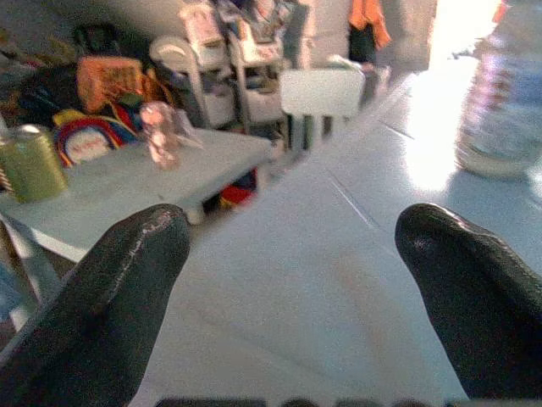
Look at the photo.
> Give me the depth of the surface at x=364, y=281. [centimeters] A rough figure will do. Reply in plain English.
The distance between the camera and the surface at x=364, y=281 comes out to 16 centimetres.
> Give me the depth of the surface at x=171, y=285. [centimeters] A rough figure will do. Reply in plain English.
The distance between the camera and the surface at x=171, y=285 comes out to 9 centimetres.
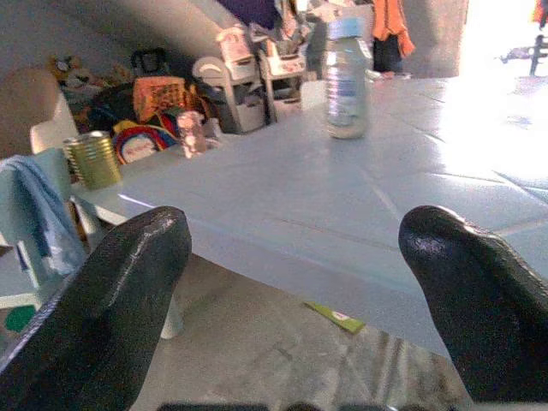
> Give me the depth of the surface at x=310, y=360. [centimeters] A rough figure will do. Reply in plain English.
The distance between the camera and the surface at x=310, y=360 comes out to 108 centimetres.
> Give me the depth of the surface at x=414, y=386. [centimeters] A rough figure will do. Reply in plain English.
The distance between the camera and the surface at x=414, y=386 comes out to 97 centimetres.
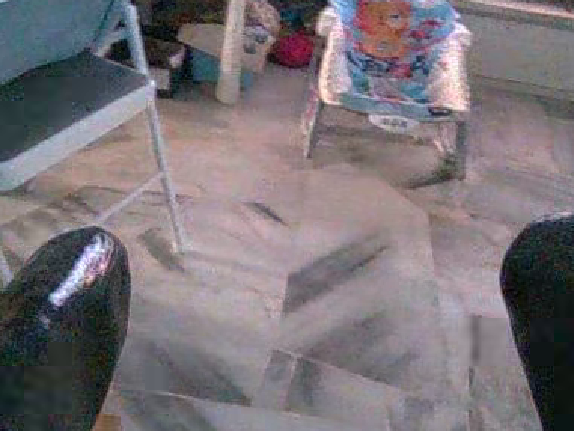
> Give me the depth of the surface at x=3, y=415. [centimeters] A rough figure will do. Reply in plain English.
The distance between the camera and the surface at x=3, y=415 comes out to 6 centimetres.
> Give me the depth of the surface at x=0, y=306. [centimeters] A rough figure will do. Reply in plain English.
The distance between the camera and the surface at x=0, y=306 comes out to 7 centimetres.
